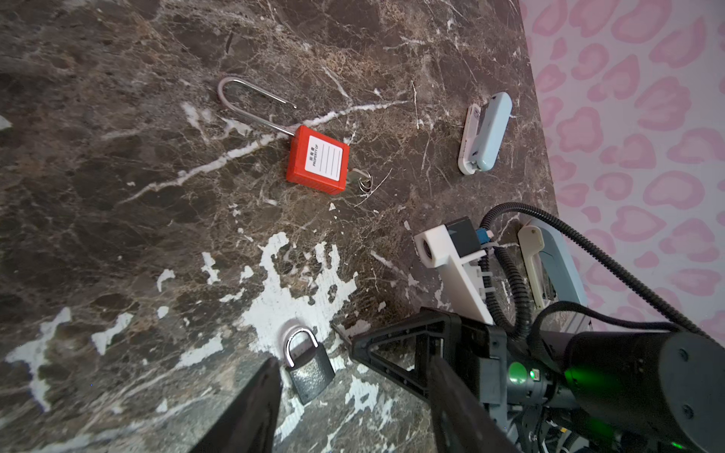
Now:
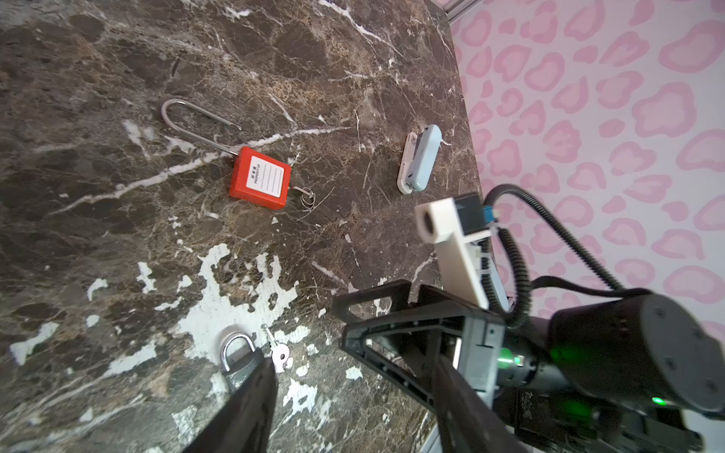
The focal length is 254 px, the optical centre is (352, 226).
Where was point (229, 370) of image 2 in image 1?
[293, 366]
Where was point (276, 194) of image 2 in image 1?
[335, 177]
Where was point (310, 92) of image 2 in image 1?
[365, 63]
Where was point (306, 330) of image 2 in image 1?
[366, 325]
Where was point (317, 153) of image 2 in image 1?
[373, 132]
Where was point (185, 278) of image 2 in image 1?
[246, 268]
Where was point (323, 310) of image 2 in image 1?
[383, 304]
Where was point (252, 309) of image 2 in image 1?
[312, 302]
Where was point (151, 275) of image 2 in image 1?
[214, 266]
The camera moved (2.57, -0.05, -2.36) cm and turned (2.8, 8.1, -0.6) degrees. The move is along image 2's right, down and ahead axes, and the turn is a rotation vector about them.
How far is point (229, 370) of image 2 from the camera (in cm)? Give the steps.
In image 1: (293, 366)
Lens distortion: small, but non-square pixels can throw off triangulation
Depth by eye ~ 19.9 cm
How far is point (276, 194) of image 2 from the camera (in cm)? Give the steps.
In image 1: (335, 177)
Lens distortion: small
With the camera's turn undone = (335, 177) rotated by (-2.8, -8.1, 0.6) degrees = (299, 189)
Parallax in x = 299 - 276 = 23 px
Pixels from centre = 299 - 352 = -53 px
Depth = (focal length * move right - pixels from centre * move ahead) / parallax = (254 * 2.57 - (-53) * (-2.36)) / 23 = (652.78 - 125.08) / 23 = 527.7 / 23 = 22.9 cm
